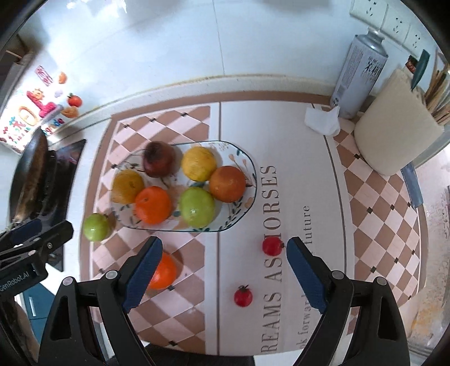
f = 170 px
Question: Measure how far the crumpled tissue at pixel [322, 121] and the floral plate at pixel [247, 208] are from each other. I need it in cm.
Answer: Approximately 26.3 cm.

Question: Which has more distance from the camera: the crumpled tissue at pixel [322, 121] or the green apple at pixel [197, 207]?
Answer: The crumpled tissue is farther.

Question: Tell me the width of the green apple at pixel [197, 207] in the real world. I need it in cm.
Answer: Roughly 5.5 cm.

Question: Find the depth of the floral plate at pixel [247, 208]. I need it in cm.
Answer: The depth is 25.8 cm.

